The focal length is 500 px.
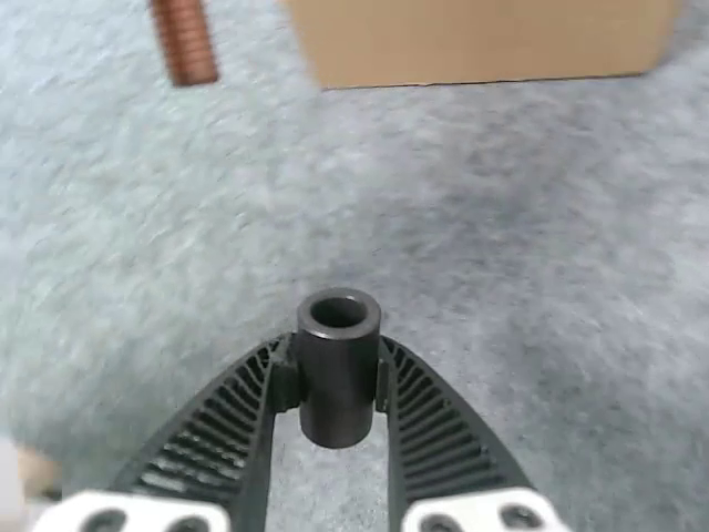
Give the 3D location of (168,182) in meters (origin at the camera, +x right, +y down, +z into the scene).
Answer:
(-0.116, -0.050, 0.297)

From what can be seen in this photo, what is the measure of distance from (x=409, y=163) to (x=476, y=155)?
36 millimetres

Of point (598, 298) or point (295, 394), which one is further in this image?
point (598, 298)

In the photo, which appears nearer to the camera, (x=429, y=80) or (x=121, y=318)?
(x=121, y=318)

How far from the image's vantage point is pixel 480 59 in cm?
27.3

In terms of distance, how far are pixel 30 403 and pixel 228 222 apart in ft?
0.433

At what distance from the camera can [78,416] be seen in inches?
9.47

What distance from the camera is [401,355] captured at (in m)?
0.124

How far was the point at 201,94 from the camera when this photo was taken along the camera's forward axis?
1.061 feet

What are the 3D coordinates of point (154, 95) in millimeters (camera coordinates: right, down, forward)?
(-139, -112, 331)

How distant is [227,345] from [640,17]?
9.86 inches

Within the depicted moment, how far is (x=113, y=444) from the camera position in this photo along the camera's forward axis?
23.2 centimetres

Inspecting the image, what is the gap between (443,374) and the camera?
0.721ft

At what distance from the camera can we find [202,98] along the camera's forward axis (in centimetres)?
32.2

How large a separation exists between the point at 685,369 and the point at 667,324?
19 mm

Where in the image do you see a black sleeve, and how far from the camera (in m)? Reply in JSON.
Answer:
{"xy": [338, 334], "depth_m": 0.113}

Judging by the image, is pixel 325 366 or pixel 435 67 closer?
pixel 325 366

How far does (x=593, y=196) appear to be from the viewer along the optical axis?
0.242 meters
